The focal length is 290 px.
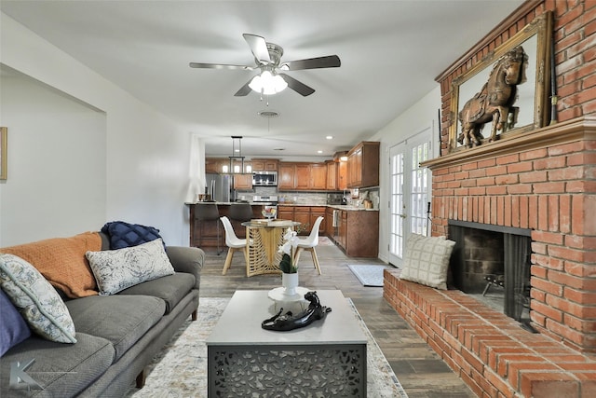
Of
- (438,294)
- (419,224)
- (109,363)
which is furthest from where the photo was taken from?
(419,224)

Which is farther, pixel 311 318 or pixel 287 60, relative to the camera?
pixel 287 60

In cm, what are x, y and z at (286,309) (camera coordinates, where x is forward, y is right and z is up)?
(181, -7, -68)

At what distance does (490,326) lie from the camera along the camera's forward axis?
1824 millimetres

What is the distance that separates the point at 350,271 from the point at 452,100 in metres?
2.69

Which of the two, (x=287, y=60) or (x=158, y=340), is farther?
(x=287, y=60)

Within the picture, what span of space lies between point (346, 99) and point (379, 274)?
246 centimetres

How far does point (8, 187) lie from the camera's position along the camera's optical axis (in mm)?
3197

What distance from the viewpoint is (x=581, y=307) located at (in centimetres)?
146

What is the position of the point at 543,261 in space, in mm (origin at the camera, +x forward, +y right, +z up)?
(1696, 1422, -362)

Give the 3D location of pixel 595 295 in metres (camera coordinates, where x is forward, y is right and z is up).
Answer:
(1.45, 1.47, -0.48)

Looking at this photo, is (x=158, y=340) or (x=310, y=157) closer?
(x=158, y=340)

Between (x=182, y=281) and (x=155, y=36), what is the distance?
1.95 meters

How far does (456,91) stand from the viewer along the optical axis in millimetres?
2746

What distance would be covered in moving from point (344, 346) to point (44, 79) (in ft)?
10.00

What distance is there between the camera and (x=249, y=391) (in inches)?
56.5

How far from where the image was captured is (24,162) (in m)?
3.21

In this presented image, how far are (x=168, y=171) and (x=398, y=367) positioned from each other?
438cm

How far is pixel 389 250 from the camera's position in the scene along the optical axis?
4859 mm

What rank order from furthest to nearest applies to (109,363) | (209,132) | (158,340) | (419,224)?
(209,132) → (419,224) → (158,340) → (109,363)

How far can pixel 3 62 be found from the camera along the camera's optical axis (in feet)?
6.75

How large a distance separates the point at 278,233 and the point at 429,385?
2.93m

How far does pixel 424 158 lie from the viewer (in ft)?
12.3
